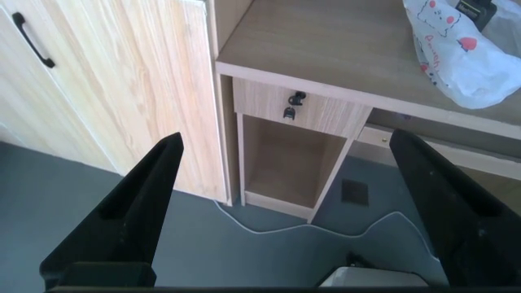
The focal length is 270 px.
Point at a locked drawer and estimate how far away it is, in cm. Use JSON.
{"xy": [326, 115], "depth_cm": 55.2}
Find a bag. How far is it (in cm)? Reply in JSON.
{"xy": [469, 59], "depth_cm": 42.9}
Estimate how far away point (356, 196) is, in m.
1.08
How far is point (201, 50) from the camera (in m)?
0.49
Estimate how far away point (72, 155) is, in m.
0.97
